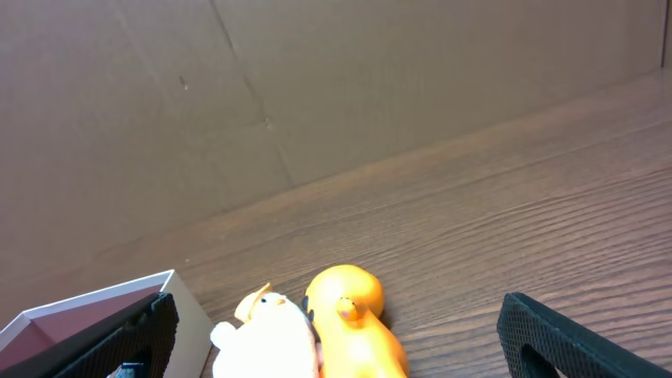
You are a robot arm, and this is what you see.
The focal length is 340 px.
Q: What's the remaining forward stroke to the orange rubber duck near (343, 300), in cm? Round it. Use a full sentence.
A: The gripper's remaining advance to be level with the orange rubber duck near (343, 300) is 11 centimetres.
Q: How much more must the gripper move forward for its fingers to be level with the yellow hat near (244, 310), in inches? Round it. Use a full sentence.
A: Along the tool axis, the yellow hat near (244, 310) sits beyond the tool tip by 7 inches.
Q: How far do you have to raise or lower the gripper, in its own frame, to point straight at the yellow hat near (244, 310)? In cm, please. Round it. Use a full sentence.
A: For the arm to point straight at the yellow hat near (244, 310), its up/down shift in the tool frame is 17 centimetres down.
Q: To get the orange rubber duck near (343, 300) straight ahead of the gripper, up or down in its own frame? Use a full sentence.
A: In the gripper's frame, the vertical direction toward the orange rubber duck near (343, 300) is down.
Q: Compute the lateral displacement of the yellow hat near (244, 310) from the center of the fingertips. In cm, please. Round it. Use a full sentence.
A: The lateral shift required before the jaws line up with the yellow hat near (244, 310) is 9 centimetres to the left.
